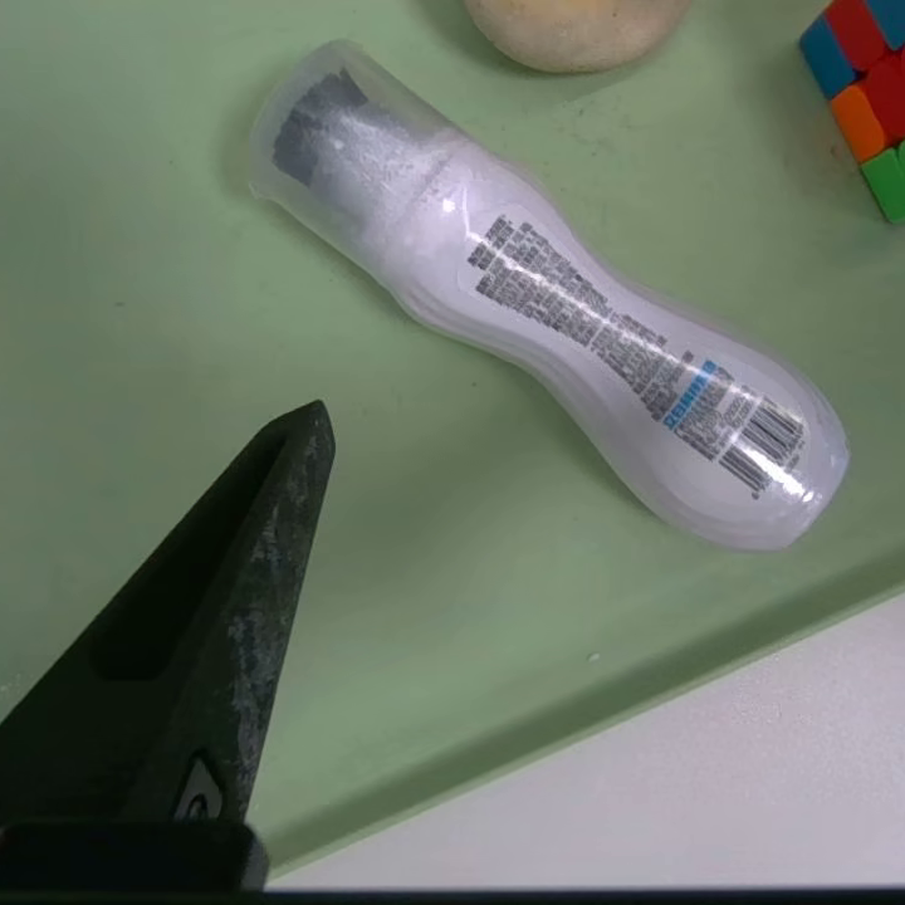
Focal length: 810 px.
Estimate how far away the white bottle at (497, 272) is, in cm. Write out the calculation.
Actual span ≈ 15.2 cm
Opposite edges: (267, 103), (820, 511)
Span in pixels = sqrt((820 - 267)^2 + (511 - 103)^2) = 687 px
Distance = focal length * actual span / span in pixels = 810 * 15.2 / 687 = 17.9 cm
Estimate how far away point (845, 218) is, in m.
0.22
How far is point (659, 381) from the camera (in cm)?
18.0
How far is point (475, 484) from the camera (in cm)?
21.7
